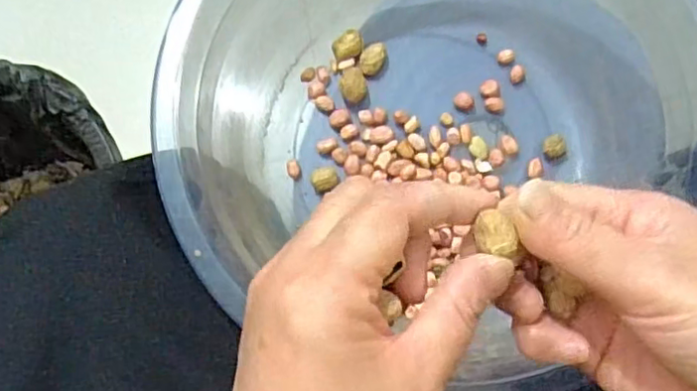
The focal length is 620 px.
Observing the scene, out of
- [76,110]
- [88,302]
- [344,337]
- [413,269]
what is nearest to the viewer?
[344,337]

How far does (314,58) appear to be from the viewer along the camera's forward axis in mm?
454

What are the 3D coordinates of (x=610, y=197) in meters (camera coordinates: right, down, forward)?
(0.090, 0.001, 0.214)

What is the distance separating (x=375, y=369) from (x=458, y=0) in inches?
13.60

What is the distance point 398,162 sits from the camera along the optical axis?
43.3 centimetres

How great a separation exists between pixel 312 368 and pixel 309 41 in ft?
1.06

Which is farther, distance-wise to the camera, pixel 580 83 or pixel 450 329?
pixel 580 83

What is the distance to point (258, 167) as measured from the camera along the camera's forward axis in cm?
43.7

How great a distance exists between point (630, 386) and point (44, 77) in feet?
1.58

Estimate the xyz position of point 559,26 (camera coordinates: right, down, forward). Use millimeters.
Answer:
(145, -116, 429)

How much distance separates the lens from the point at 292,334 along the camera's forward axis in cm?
17.1

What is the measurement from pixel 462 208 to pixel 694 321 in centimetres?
7.2

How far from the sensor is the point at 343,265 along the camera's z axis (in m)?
0.18

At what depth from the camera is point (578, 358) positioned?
0.21 meters

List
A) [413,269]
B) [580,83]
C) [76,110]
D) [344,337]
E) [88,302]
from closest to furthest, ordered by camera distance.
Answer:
[344,337], [413,269], [88,302], [580,83], [76,110]

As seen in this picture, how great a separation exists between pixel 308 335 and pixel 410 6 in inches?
13.98

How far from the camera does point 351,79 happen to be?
0.43m

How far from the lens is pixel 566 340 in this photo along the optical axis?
8.44 inches

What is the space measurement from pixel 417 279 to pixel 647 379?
8.5cm

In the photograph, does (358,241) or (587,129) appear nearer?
(358,241)

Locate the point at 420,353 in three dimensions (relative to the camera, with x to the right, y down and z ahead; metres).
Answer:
(0.021, 0.047, 0.184)

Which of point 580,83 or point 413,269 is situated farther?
point 580,83

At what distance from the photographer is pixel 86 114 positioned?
503mm
